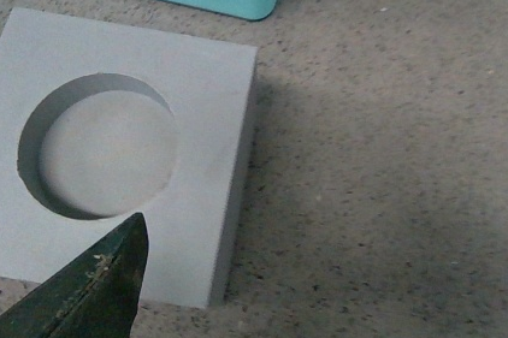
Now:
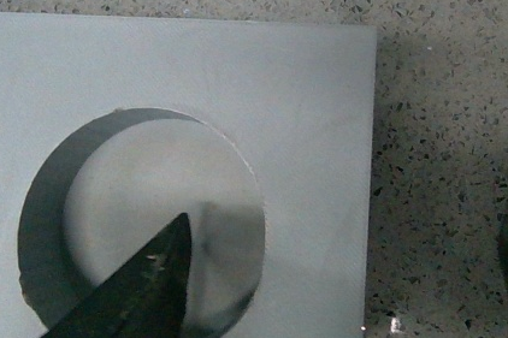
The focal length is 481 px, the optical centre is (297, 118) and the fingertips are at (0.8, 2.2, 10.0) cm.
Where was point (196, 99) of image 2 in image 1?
[149, 72]
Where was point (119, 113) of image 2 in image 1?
[99, 76]
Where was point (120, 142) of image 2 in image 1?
[92, 101]
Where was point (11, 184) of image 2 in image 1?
[21, 108]
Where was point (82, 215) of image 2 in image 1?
[57, 142]
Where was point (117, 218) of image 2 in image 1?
[79, 148]
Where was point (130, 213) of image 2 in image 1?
[88, 146]
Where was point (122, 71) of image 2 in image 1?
[105, 52]
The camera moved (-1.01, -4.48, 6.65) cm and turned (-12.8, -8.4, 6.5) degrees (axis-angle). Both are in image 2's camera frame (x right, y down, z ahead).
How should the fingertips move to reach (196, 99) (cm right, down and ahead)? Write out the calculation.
In image 1: (149, 72)
Lens distortion: small
Corrected for the turn = (149, 72) rotated by (12.8, 8.4, -6.5) degrees = (208, -23)
Parallax in y = -23 - 99 = -122 px
Pixels from centre = -23 - 118 = -141 px
Depth = (focal length × move down - pixels from centre × move ahead) / parallax = (481 × (-4.48) - (-141) × 6.65) / (-122) = (-2154.88 - (-937.65)) / (-122) = -1217.23 / (-122) = 10.0 cm
Right of the camera = (x - centre x) × depth / focal length = (196 - 297) × 10.0 / 481 = -2.1 cm
Down from the camera = (y - centre y) × depth / focal length = (99 - 118) × 10.0 / 481 = -0.4 cm
From the fingertips = (right, down, depth) - fingertips = (-2.1, -0.4, 10.0) - (0.8, 2.2, 10.0) = (-2.9, -2.6, 0.0) cm
Between the fingers? no
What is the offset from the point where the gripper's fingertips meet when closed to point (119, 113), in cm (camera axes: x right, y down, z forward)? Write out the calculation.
In image 1: (99, 76)
Lens distortion: small
Corrected for the turn = (99, 76) rotated by (12.8, 8.4, -6.5) degrees = (162, -12)
Parallax in y = -12 - 113 = -125 px
Pixels from centre = -12 - 118 = -130 px
Depth = (focal length × move down - pixels from centre × move ahead) / parallax = (481 × (-4.48) - (-130) × 6.65) / (-125) = (-2154.88 - (-864.5)) / (-125) = -1290.38 / (-125) = 10.3 cm
Right of the camera = (x - centre x) × depth / focal length = (119 - 297) × 10.3 / 481 = -3.8 cm
Down from the camera = (y - centre y) × depth / focal length = (113 - 118) × 10.3 / 481 = -0.1 cm
From the fingertips = (right, down, depth) - fingertips = (-3.8, -0.1, 10.3) - (0.8, 2.2, 10.0) = (-4.6, -2.3, 0.3) cm
Between the fingers? no
